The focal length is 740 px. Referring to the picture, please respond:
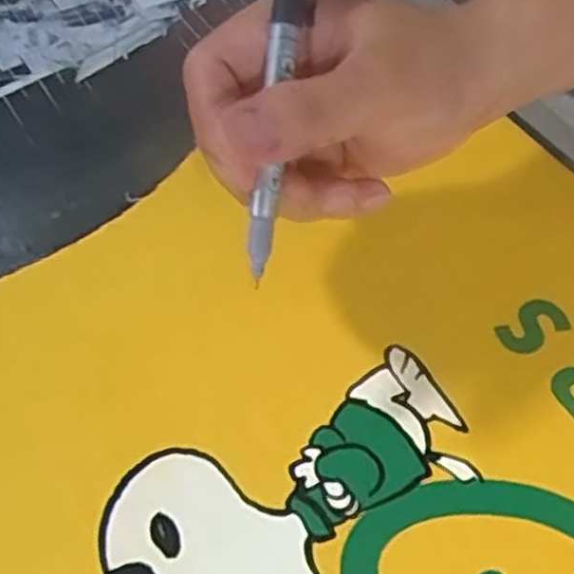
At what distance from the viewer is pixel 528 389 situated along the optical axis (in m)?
0.297

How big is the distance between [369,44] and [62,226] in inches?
6.75

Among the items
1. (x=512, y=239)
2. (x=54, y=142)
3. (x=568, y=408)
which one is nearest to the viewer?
(x=568, y=408)

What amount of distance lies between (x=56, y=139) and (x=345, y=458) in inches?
9.07

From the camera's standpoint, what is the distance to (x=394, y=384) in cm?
29.9

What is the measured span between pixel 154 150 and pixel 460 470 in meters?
0.230

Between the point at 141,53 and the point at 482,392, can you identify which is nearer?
the point at 482,392

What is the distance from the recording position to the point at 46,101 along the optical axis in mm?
413

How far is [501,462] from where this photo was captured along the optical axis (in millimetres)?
278

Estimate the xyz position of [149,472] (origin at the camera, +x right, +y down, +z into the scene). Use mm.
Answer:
(-48, 67, 282)

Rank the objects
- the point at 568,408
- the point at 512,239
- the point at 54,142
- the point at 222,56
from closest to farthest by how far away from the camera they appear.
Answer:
the point at 222,56 < the point at 568,408 < the point at 512,239 < the point at 54,142

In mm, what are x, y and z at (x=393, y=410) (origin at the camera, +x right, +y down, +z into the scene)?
(43, 48, 293)

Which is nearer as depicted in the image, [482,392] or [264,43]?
[264,43]

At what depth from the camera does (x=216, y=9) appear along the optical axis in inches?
18.32

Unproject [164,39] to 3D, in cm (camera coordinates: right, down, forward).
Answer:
(-7.0, -14.6, 44.1)

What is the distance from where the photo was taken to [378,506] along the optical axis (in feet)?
0.892

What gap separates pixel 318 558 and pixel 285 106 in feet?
0.504

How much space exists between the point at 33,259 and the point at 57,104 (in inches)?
4.46

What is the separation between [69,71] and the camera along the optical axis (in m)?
0.420

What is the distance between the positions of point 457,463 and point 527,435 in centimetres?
3.1

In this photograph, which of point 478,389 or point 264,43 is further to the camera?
point 478,389

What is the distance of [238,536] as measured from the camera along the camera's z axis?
268mm

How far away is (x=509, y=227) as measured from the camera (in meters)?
0.352
